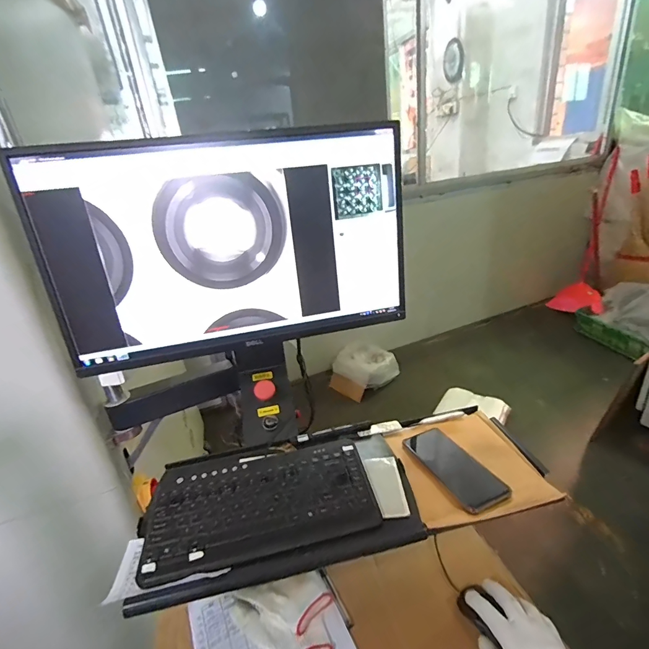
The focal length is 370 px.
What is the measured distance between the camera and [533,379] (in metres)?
2.252

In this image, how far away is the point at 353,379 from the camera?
211.0cm

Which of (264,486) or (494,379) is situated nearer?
(264,486)

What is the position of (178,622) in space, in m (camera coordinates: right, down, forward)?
(-0.227, 0.463, 0.575)

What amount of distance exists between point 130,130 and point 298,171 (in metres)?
1.380

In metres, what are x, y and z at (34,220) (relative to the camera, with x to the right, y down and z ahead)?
(-0.394, -0.142, 0.502)

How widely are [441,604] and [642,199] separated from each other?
100.10 inches

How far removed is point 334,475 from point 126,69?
5.714ft

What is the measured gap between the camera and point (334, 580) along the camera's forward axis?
1.988 ft

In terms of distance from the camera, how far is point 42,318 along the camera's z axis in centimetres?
61.1

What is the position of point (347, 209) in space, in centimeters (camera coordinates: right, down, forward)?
(3.7, -18.5, 59.3)

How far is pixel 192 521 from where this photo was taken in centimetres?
51.2

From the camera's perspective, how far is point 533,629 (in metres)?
0.483

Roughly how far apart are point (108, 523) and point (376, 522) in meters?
0.619

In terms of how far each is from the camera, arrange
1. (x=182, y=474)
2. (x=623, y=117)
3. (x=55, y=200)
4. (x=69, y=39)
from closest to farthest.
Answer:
(x=55, y=200)
(x=182, y=474)
(x=69, y=39)
(x=623, y=117)

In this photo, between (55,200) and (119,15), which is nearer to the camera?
(55,200)

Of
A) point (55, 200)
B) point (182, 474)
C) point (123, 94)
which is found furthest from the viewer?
point (123, 94)

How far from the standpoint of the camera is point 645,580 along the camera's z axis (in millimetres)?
1130

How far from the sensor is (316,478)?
55.0 cm

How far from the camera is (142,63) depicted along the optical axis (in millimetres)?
1515

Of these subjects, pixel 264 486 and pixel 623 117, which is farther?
pixel 623 117

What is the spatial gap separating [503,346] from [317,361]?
1188 mm

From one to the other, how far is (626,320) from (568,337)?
34.2cm
